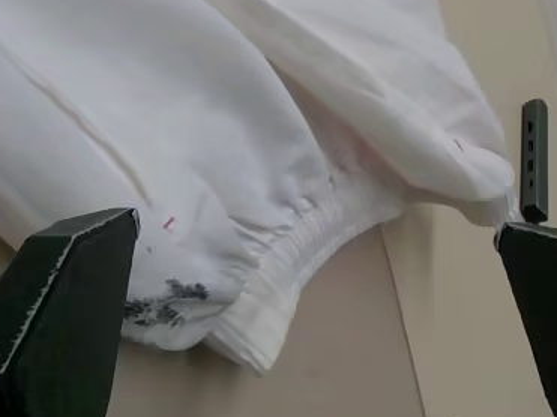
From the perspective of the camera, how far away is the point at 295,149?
0.738 ft

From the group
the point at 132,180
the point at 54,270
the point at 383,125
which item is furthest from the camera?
the point at 383,125

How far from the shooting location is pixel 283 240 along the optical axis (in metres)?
0.211

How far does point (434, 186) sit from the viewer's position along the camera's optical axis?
244mm

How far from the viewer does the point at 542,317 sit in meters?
0.087

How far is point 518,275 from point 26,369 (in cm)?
7.3

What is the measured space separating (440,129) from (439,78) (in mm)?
22

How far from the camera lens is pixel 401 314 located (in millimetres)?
289

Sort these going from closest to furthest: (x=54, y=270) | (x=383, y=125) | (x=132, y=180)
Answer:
(x=54, y=270) → (x=132, y=180) → (x=383, y=125)

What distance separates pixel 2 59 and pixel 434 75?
169mm

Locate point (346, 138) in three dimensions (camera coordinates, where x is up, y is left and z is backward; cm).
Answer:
(2.9, -2.8, -24.3)

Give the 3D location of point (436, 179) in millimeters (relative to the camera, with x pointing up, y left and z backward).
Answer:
(12, -64, -240)

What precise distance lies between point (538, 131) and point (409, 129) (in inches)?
12.01

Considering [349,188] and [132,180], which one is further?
[349,188]

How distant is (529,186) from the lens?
454mm

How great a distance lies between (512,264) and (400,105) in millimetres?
139

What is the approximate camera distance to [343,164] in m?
0.245

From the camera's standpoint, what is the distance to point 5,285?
0.065 m

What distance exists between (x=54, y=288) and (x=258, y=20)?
0.163m

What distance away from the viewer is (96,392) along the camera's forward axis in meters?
0.079

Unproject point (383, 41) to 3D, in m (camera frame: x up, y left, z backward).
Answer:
(0.067, -0.042, -0.236)

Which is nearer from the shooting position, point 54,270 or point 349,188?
point 54,270

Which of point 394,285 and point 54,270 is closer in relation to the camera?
point 54,270
